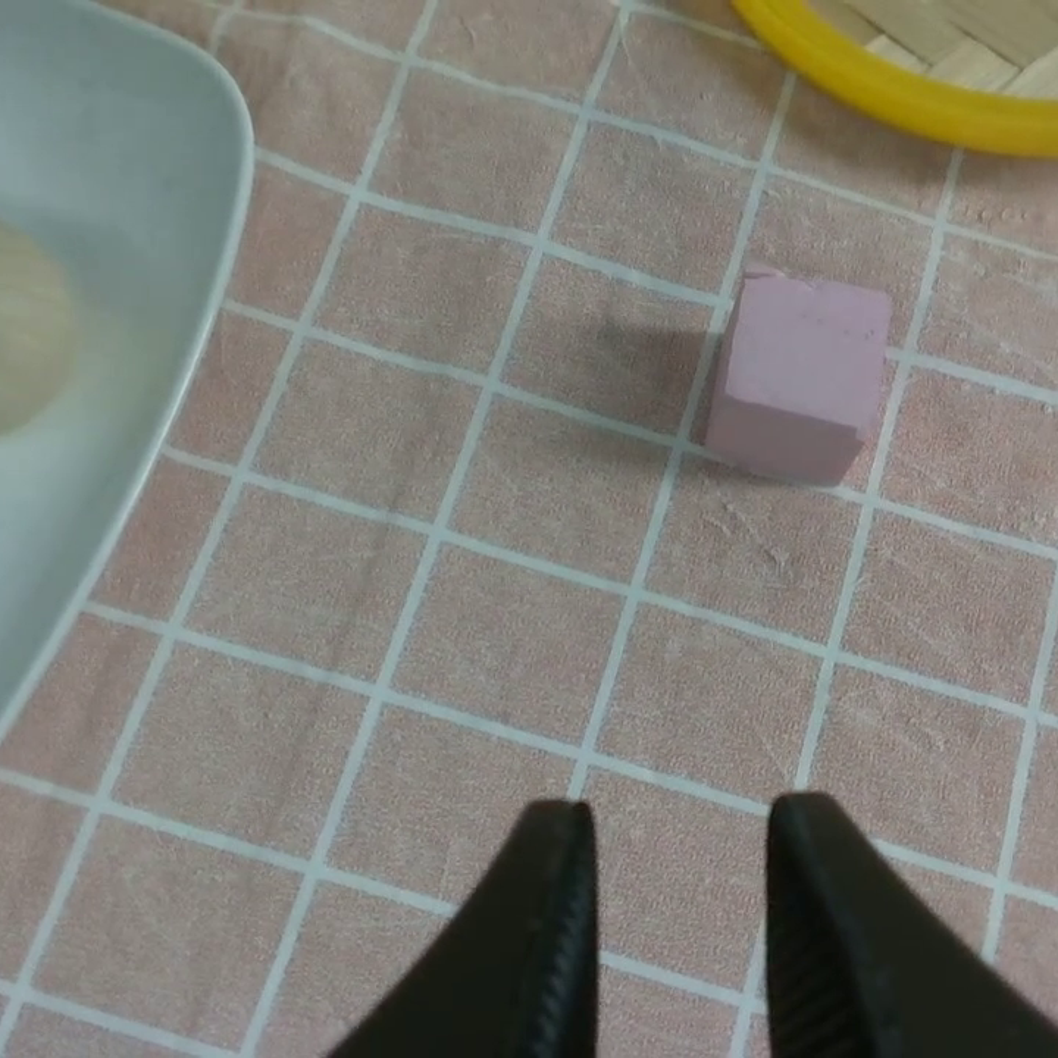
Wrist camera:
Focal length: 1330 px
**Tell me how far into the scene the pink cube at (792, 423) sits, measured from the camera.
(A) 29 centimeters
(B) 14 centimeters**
(A) 29 centimeters

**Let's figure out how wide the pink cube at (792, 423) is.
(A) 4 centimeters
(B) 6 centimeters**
(A) 4 centimeters

